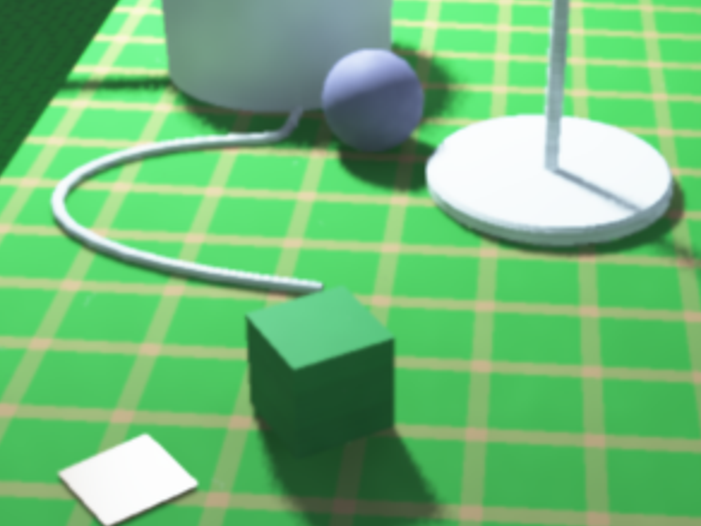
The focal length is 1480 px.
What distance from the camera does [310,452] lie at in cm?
71.7

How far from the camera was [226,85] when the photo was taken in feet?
3.42

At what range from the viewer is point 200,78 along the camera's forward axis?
105.1 cm

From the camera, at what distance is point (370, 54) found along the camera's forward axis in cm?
96.3

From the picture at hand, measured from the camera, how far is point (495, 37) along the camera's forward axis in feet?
3.80

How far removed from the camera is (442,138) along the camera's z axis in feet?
3.31
